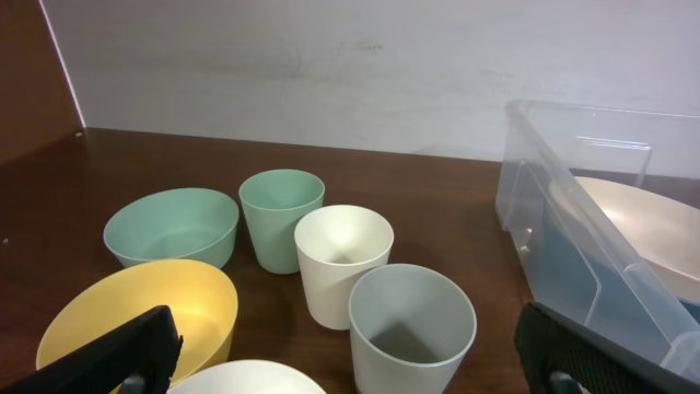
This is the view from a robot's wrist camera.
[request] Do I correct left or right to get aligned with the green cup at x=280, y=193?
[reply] left
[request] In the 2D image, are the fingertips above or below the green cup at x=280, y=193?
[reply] below
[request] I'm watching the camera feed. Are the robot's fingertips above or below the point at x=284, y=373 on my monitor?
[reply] above
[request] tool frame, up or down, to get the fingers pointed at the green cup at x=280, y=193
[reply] down
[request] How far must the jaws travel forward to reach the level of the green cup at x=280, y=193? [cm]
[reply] 26.5
